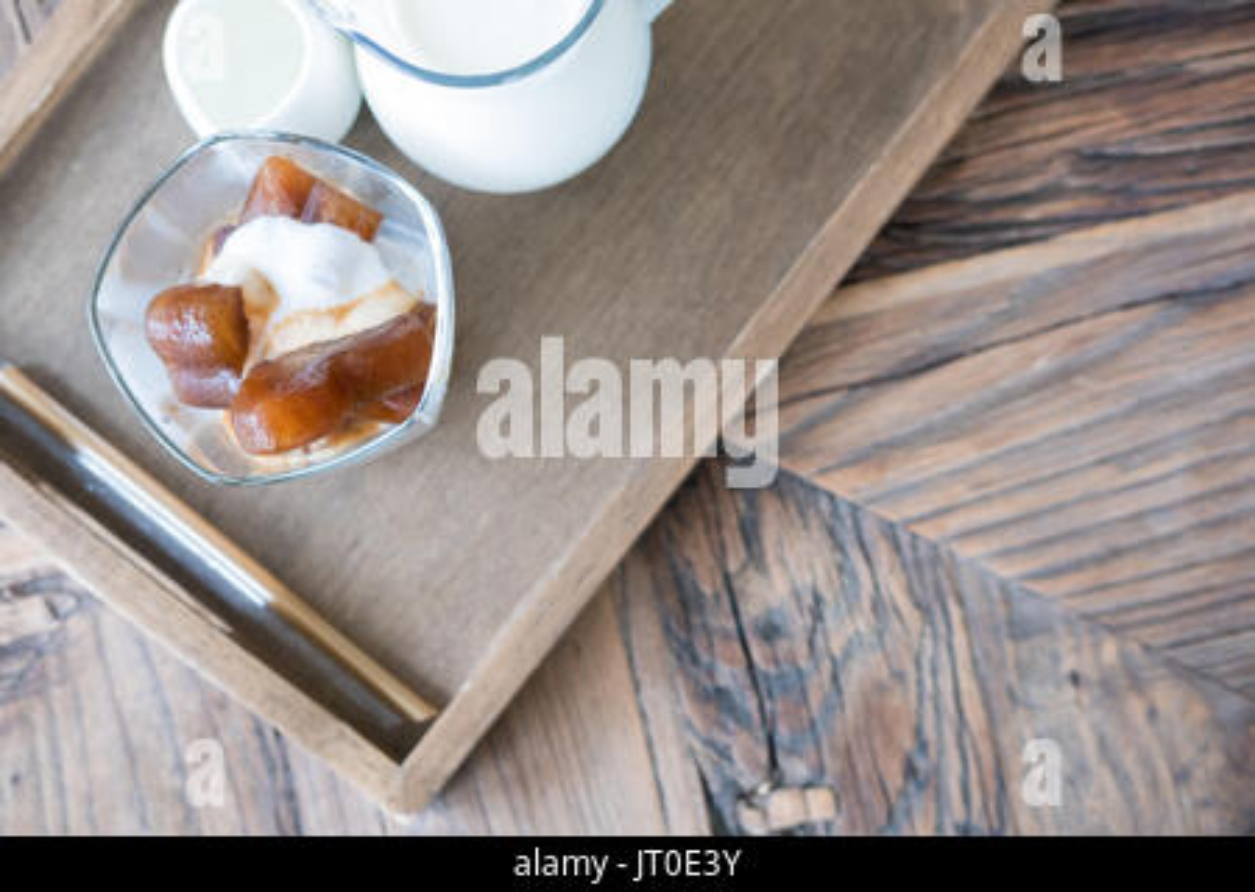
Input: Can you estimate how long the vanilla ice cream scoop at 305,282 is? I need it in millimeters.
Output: 58
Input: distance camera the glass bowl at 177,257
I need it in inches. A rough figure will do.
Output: 21
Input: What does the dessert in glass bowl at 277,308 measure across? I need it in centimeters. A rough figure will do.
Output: 10
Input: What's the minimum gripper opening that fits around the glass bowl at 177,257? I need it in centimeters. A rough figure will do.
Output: 10
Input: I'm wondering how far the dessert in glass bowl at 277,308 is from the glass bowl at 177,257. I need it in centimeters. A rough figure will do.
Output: 5
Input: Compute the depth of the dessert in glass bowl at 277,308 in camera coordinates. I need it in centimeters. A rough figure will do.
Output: 50
